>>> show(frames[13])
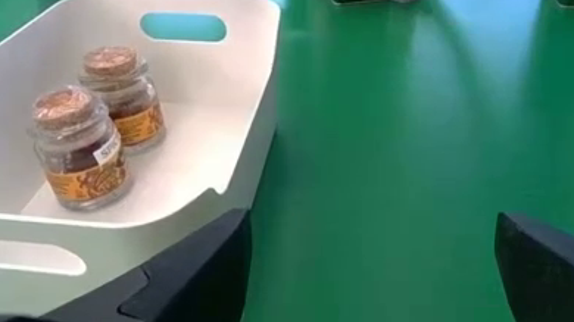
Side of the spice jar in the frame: left.
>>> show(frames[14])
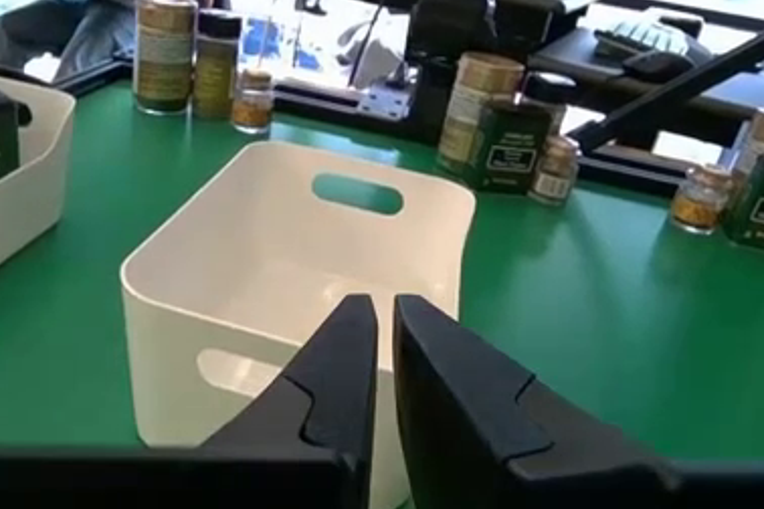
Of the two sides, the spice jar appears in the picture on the right.
